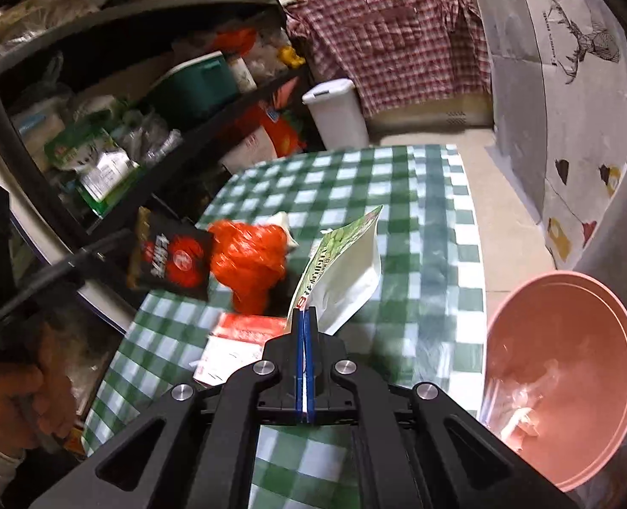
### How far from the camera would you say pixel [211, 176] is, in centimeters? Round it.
66 cm.

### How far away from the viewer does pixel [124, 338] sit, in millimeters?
331 mm.

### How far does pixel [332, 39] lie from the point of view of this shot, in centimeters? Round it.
85 cm.

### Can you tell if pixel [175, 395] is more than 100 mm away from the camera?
No.

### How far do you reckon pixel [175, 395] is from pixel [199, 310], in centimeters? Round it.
29 cm.

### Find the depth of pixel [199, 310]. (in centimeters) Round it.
32 cm.

